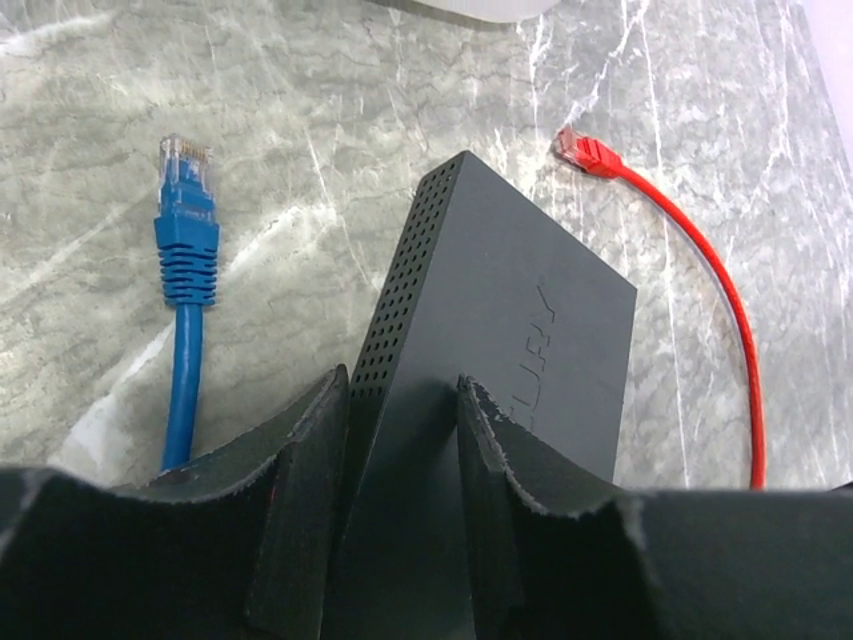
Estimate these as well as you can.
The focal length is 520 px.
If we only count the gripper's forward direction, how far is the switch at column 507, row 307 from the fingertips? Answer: About 1.2 in
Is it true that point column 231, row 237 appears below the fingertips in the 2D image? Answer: No
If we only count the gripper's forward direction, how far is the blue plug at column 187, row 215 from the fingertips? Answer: About 0.8 in
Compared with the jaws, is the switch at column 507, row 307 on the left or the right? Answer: Right
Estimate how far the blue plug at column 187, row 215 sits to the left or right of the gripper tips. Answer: Left: 2.1 in
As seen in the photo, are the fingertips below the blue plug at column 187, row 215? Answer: Yes
